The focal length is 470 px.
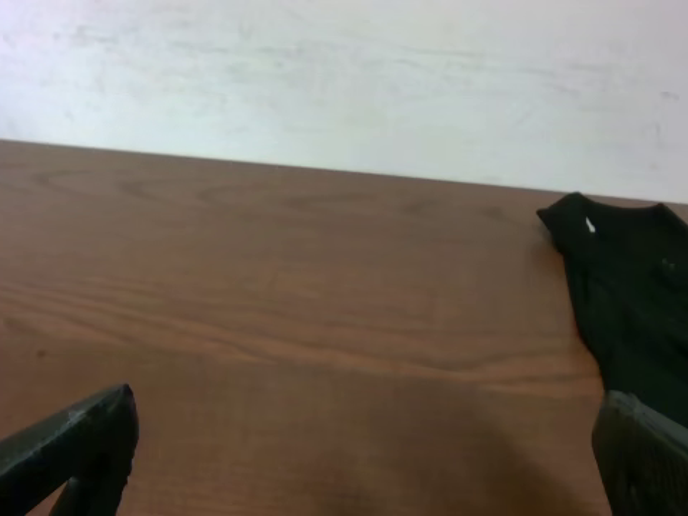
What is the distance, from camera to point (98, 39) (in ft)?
1.892

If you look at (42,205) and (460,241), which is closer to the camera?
(460,241)

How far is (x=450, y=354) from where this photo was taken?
1.089 ft

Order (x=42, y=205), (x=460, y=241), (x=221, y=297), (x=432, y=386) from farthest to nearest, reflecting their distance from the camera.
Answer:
1. (x=42, y=205)
2. (x=460, y=241)
3. (x=221, y=297)
4. (x=432, y=386)

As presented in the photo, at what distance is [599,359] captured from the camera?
0.325m

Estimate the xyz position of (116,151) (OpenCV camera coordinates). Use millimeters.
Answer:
(-307, -145, 643)

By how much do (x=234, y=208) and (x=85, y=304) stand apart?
0.615 ft

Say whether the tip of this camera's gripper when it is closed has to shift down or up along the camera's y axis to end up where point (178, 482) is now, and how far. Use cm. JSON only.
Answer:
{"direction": "down", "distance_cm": 8.4}

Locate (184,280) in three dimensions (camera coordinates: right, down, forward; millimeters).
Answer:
(-135, 19, 400)

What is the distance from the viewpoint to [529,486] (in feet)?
0.813

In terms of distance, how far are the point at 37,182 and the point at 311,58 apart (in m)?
0.350

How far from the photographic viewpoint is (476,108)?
545mm

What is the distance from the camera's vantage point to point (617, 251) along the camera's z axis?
0.439 meters

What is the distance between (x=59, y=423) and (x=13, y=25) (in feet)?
2.286

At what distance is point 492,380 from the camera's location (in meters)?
0.312

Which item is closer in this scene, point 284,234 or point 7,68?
point 284,234

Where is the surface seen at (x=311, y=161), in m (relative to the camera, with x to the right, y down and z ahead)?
(-0.042, -0.128, 0.617)

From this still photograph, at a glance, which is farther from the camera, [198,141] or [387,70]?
[198,141]

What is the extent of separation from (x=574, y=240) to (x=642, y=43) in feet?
0.772

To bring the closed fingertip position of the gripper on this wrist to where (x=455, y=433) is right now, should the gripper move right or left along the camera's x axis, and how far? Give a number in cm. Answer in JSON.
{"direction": "right", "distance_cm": 6.3}

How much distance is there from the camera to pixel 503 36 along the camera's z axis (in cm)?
50.0

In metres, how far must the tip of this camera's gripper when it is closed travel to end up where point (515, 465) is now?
0.206

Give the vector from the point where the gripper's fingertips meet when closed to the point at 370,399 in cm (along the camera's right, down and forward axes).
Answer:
(1.3, 5.6, 20.2)

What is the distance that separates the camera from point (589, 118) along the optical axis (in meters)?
0.528

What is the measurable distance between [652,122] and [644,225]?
133 millimetres

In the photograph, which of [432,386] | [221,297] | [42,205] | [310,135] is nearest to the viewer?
[432,386]

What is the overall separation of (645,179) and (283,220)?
17.53 inches
